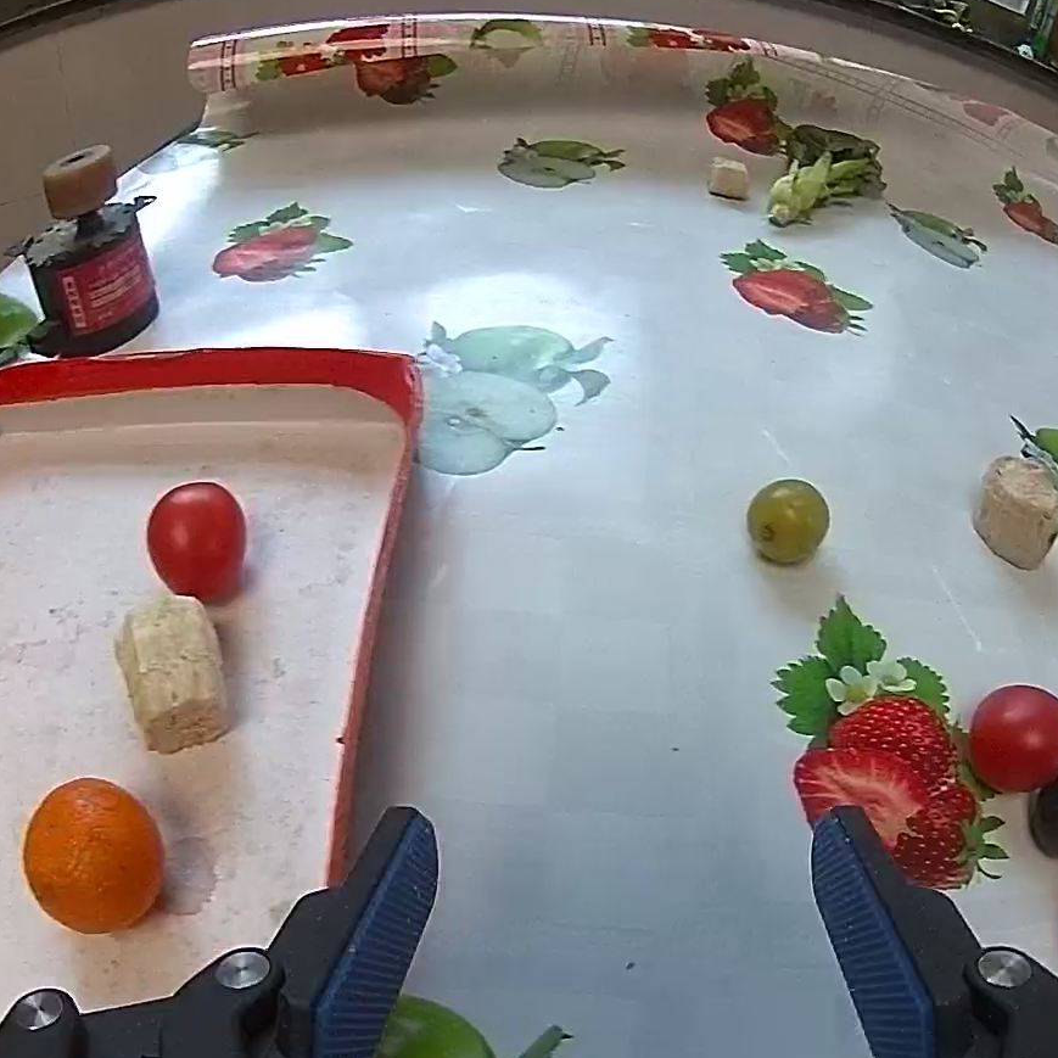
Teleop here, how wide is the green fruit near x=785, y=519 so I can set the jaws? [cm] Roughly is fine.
3 cm
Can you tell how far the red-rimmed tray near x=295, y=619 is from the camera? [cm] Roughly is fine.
20 cm
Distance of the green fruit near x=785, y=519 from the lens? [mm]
223 mm
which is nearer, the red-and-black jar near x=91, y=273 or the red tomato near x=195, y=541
The red tomato
